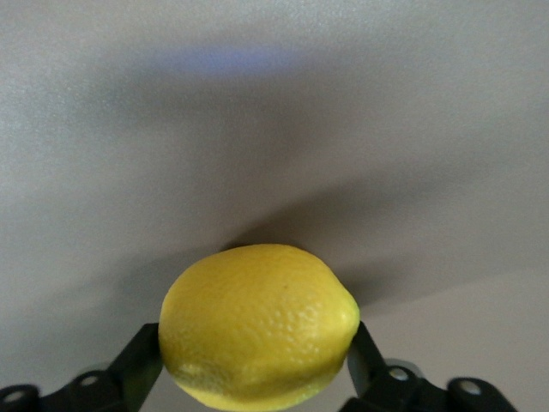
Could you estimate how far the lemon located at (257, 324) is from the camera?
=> 11.1 cm
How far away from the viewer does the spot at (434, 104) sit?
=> 12.3 cm
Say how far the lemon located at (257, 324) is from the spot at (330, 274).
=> 3.9 cm
